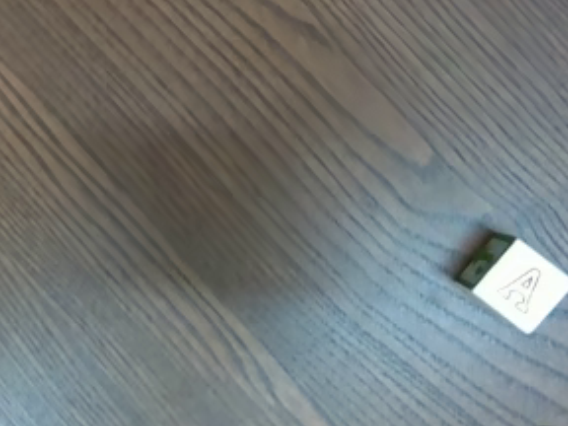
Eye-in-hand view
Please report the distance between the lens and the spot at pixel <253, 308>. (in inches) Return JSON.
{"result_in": 12.5}
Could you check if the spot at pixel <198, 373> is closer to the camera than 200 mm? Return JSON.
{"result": false}
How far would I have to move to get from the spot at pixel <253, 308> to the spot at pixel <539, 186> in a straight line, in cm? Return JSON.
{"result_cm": 14.3}
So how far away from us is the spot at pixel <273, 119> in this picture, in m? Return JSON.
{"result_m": 0.313}
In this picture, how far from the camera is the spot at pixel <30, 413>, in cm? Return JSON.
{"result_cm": 31.8}
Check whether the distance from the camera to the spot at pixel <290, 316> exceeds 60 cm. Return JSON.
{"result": false}
